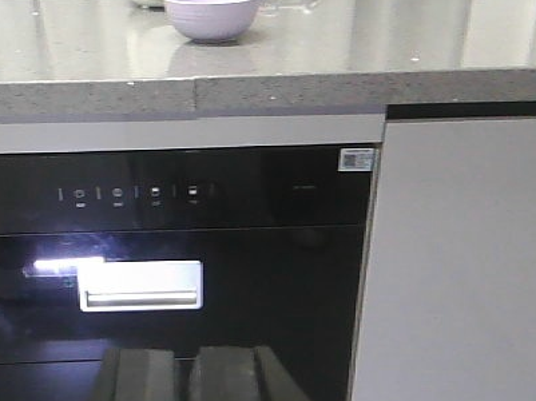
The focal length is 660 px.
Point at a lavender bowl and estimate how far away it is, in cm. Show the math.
Pixel: (207, 15)
Edge pixels: (167, 16), (254, 16)
Size in pixels = 254 - 167 = 87 px
Physical size: about 11.7 cm
Depth = focal length * physical size / size in pixels = 660 * 11.7 / 87 = 88.8 cm
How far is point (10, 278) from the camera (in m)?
0.874
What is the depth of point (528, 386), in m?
0.975
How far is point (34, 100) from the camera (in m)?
0.757
